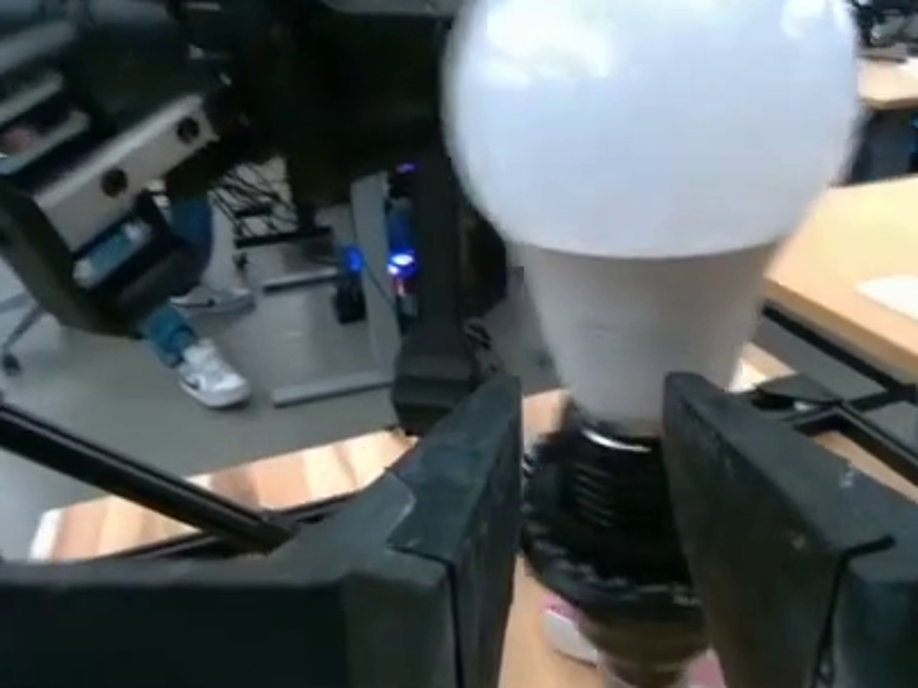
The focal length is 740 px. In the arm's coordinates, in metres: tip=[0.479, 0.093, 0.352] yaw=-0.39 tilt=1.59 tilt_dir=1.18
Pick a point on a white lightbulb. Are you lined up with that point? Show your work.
White lightbulb: pixel (652, 76)
Spot straight below the gripper: (592, 411)
Gap right in the image ≈ 0.011 m
Gap up in the image ≈ -0.002 m
Image right, in the arm's axes = (cos(yaw), sin(yaw)) = (cos(-0.39), sin(-0.39)) = (0.925, -0.380)
Image up, in the arm's axes = (-sin(yaw), cos(yaw)) = (0.380, 0.925)
Move = gap right * image right + gap up * image up = 0.011 * (0.925, -0.380) + (-0.002) * (0.380, 0.925) = (0.009, -0.006) m
Goal = tip + move = (0.479, 0.093) + (0.009, -0.006) = (0.488, 0.087) m
Length of the move = sqrt(0.009^2 + (-0.006)^2) = 0.011 m
Lined up (within 0.02 m)? 0.011 < 0.02, so yes
